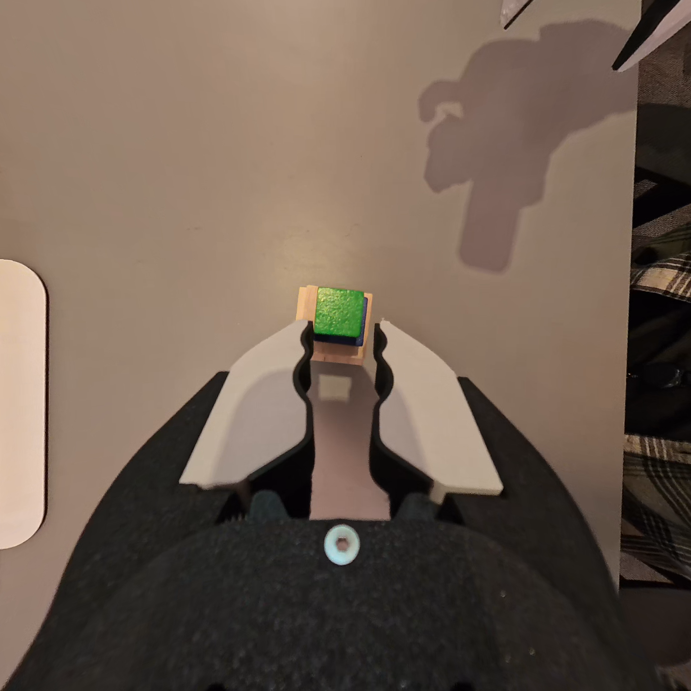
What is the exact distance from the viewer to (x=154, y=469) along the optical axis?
6.4cm

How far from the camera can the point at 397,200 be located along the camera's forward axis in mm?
260

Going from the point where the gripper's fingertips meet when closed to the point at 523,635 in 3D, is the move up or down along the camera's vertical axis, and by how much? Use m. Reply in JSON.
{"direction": "down", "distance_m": 0.050}

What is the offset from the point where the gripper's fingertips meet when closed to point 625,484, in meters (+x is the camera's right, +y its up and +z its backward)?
(0.307, -0.162, -0.173)

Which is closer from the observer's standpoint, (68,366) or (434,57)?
(68,366)

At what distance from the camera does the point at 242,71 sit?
0.802 ft

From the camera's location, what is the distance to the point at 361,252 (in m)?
0.257

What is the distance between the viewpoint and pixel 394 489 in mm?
73

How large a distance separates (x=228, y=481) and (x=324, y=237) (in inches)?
8.99

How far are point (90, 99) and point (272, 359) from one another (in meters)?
0.303

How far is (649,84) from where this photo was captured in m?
1.092

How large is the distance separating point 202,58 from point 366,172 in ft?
0.534

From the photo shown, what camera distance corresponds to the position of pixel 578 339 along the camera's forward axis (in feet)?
0.917

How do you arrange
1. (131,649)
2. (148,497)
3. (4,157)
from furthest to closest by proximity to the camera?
(4,157), (148,497), (131,649)

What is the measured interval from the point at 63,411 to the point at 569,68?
0.542m

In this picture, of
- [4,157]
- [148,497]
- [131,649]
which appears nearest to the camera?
[131,649]

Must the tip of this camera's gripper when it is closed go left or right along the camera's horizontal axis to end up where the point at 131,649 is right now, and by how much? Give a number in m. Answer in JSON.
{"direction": "left", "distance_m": 0.028}

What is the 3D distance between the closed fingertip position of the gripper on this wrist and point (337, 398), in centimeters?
12.8

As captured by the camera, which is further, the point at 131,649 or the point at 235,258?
the point at 235,258

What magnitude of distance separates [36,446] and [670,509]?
58.3 cm

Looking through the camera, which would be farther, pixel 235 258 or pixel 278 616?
pixel 235 258

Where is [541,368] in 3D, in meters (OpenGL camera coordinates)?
(0.187, -0.022, -0.276)

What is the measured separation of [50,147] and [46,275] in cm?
10.2

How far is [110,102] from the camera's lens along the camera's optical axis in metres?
0.235

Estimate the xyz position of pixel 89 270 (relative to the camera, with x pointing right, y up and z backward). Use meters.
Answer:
(-0.208, 0.061, -0.235)

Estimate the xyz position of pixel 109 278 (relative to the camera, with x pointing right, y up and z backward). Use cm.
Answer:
(-19.2, 5.5, -23.7)

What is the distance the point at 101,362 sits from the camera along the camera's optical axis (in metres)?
0.237
